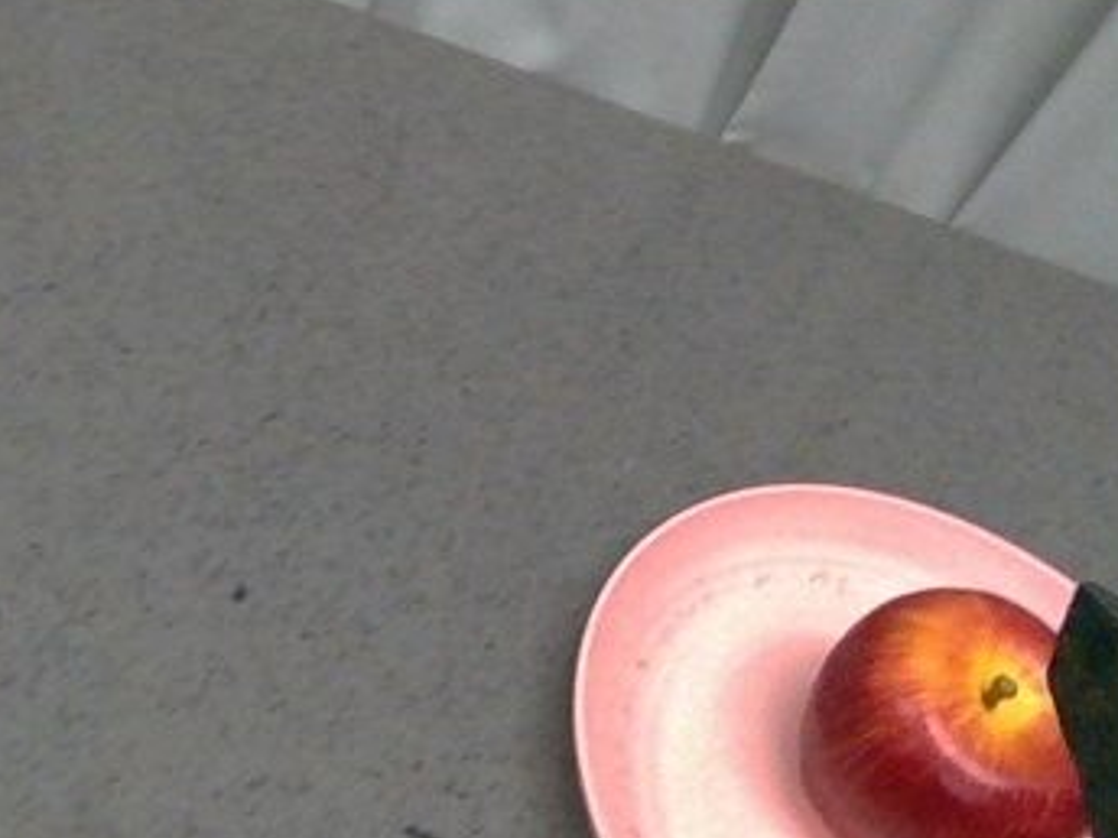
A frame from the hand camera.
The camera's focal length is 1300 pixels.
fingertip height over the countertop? The fingertips are 25.7 centimeters off the countertop.
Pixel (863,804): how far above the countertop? Measured up from the countertop, pixel (863,804) is at 4.4 centimeters.
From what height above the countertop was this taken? The lens's height over the countertop is 33.7 centimeters.
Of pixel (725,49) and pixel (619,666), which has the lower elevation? Of pixel (725,49) and pixel (619,666), pixel (619,666) is lower.
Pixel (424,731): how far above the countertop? Pixel (424,731) is 0.0 centimeters above the countertop.
